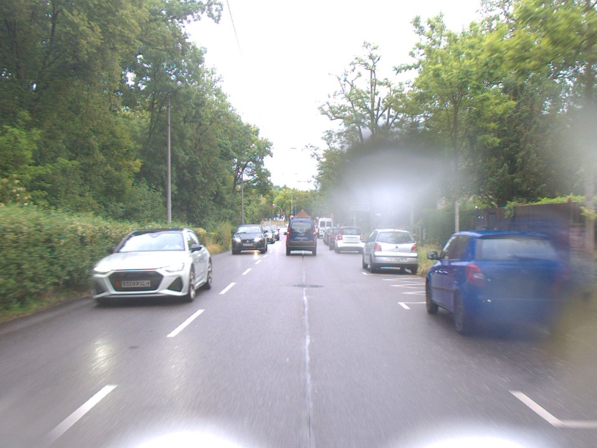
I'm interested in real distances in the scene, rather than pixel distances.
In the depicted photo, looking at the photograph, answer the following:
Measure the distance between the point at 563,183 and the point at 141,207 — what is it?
90.3ft

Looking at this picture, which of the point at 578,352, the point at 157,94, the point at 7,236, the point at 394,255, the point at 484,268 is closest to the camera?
the point at 578,352

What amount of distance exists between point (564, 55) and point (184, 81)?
153 ft

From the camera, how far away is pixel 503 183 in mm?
29266

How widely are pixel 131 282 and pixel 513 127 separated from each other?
2113cm

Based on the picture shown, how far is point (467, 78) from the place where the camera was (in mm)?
19552

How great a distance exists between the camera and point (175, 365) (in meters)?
7.32

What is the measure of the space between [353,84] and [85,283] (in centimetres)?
3709

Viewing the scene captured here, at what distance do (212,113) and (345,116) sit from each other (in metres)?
18.7

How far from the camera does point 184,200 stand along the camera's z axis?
63.2 m

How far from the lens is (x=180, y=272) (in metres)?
13.9

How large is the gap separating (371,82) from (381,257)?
28.0 metres

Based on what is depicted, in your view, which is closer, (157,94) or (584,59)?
(584,59)

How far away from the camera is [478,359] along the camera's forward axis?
7869 mm

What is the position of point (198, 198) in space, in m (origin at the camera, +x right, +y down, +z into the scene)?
(-9.87, -2.39, 67.37)

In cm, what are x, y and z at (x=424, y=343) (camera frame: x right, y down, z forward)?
(168, 152, 893)

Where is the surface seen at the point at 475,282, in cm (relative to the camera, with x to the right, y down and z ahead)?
(251, 80, 949)

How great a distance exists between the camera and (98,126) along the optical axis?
140 ft

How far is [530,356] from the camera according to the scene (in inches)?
368

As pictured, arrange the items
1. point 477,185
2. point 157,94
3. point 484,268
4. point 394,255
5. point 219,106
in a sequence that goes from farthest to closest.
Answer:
1. point 219,106
2. point 157,94
3. point 477,185
4. point 394,255
5. point 484,268

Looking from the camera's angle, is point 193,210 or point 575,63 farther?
point 193,210

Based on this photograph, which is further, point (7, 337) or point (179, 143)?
point (179, 143)

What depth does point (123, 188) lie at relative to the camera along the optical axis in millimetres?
45622
